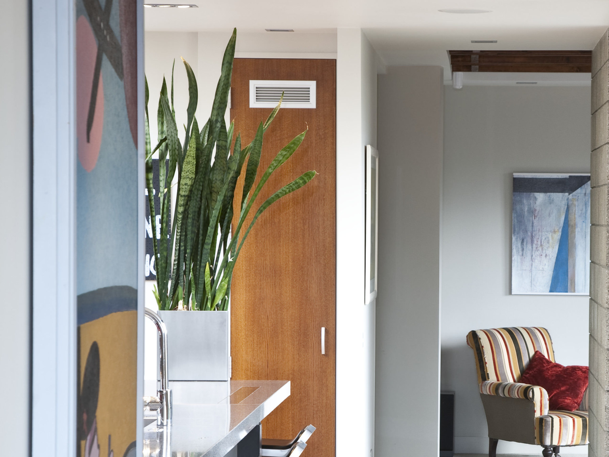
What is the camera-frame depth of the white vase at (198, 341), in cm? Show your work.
Opposite edges: (158, 313), (229, 313)
Real size across the line of sight: about 25.9 cm
Size in the image = 229 - 158 = 71 px
Focal length: about 1210 px
Depth = focal length * real size / size in the image = 1210 * 25.9 / 71 = 441.4 cm
